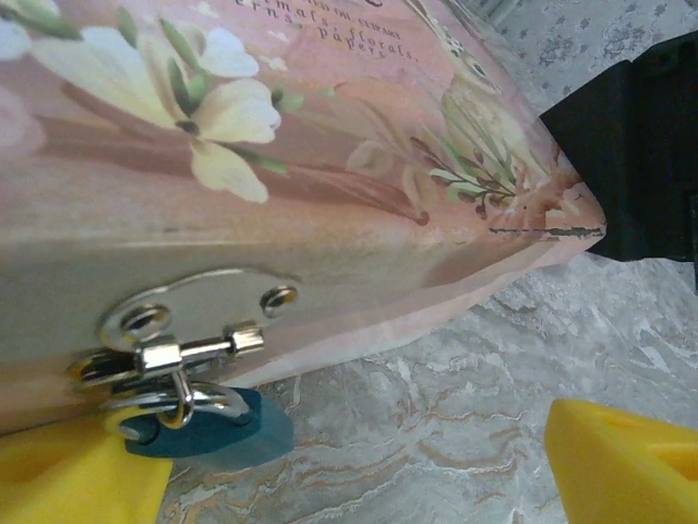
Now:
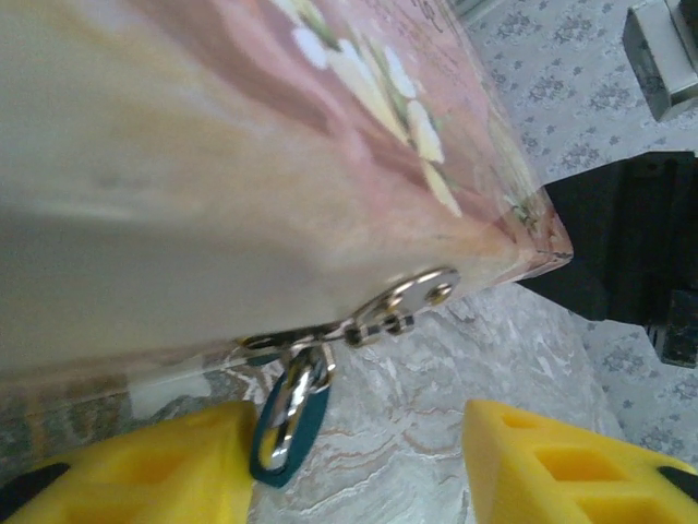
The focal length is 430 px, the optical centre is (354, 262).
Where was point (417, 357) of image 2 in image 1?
[443, 355]
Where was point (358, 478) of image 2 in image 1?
[346, 497]
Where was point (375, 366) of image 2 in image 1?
[380, 367]
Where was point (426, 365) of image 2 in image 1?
[459, 363]
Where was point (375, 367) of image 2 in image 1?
[379, 368]
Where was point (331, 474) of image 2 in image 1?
[305, 491]
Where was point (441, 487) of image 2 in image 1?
[477, 507]
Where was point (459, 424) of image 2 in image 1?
[510, 430]
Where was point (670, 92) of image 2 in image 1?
out of view
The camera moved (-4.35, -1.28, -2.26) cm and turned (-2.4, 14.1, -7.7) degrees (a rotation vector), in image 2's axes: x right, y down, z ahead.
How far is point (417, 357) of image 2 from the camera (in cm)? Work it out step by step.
Same point in image 1: (443, 355)
Lens distortion: small
With the camera's turn undone = (443, 355) rotated by (2.4, -14.1, 7.7) degrees = (324, 339)
Parallax in x = 324 - 417 = -93 px
Pixels from centre = 324 - 354 = -30 px
Depth = (focal length × move right - pixels from centre × move ahead) / parallax = (430 × (-4.35) - (-30) × (-2.26)) / (-93) = (-1870.5 - 67.8) / (-93) = -1938.3 / (-93) = 20.8 cm
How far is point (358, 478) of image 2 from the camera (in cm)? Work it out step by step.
Same point in image 1: (346, 497)
Lens distortion: small
With the camera's turn undone = (346, 497) rotated by (2.4, -14.1, 7.7) degrees = (208, 473)
Parallax in x = 208 - 358 = -150 px
Pixels from centre = 208 - 354 = -146 px
Depth = (focal length × move right - pixels from centre × move ahead) / parallax = (430 × (-4.35) - (-146) × (-2.26)) / (-150) = (-1870.5 - 329.96) / (-150) = -2200.46 / (-150) = 14.7 cm
